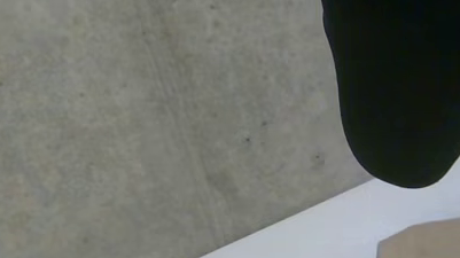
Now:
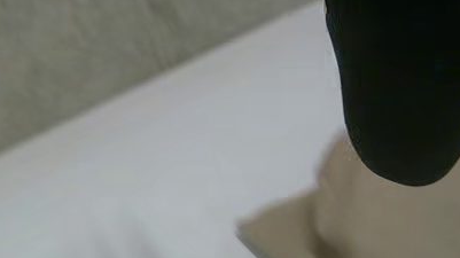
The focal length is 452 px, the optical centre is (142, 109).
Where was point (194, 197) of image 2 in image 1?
out of view
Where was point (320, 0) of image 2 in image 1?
hidden
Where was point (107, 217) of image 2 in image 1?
out of view
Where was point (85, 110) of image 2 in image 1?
out of view
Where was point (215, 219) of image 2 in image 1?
out of view
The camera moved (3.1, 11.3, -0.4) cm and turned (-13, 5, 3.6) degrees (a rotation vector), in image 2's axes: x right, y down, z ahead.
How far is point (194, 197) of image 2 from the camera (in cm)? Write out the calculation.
Match in image 1: out of view, so can't triangulate
Depth by eye ≈ 40.2 cm
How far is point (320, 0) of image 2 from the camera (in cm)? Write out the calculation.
Match in image 1: hidden, so can't triangulate
Depth by eye ≈ 83.5 cm
